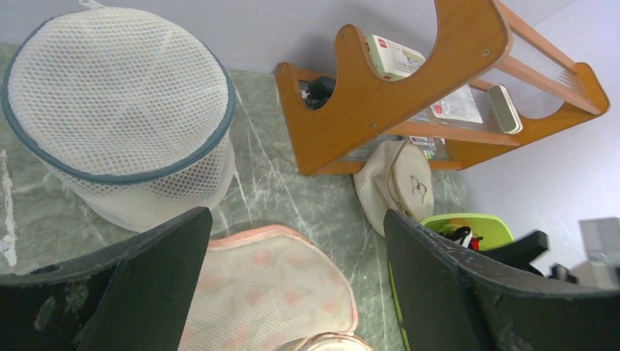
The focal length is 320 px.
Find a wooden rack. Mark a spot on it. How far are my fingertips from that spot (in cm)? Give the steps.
Where the fingertips would meet: at (296, 214), depth: about 14.9 cm
Wooden rack: at (371, 106), depth: about 36.6 cm
Forward = object depth - fingertip depth = 36.6 - 14.9 = 21.7 cm
Right of the fingertips: about 7.8 cm
Down from the fingertips: about -10.0 cm
Straight-line distance = sqrt(forward^2 + right^2 + down^2) = sqrt(21.7^2 + 7.8^2 + (-10.0)^2) = 25.1 cm
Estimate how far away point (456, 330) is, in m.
0.076
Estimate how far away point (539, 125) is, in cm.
62.9
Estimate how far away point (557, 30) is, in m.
0.655
